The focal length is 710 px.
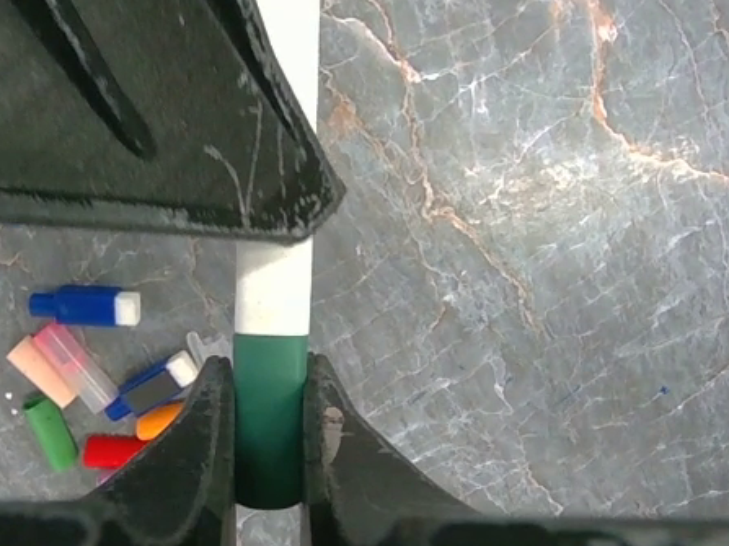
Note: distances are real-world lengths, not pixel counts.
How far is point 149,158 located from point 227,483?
0.142ft

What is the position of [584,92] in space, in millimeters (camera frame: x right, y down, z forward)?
(75, -62, 253)

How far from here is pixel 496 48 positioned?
0.808 feet

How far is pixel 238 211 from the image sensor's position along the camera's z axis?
0.339 ft

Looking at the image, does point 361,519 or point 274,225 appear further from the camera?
point 274,225

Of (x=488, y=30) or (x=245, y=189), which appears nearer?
(x=245, y=189)

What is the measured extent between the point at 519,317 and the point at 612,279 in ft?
0.12

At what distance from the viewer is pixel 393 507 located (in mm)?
74

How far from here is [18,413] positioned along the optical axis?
27.4 cm

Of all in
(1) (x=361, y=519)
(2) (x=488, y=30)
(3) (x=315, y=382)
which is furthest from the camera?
(2) (x=488, y=30)

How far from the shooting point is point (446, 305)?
0.27 metres

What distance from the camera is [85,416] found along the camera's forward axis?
10.86 inches

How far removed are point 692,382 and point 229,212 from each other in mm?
241

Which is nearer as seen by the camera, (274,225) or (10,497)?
(274,225)

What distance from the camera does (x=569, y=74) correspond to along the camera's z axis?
251mm

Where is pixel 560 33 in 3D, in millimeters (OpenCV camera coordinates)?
(65, -81, 246)

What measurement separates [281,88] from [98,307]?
0.18 meters

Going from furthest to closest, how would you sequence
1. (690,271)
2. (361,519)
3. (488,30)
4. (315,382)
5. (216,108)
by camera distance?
(690,271) → (488,30) → (315,382) → (216,108) → (361,519)

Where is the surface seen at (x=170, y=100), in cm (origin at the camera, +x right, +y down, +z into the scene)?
(-2.6, -2.3, 9.2)

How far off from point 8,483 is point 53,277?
0.10 metres

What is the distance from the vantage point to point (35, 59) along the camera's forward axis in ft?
0.26

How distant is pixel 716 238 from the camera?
27.1 centimetres

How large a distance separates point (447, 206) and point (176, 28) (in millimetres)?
178
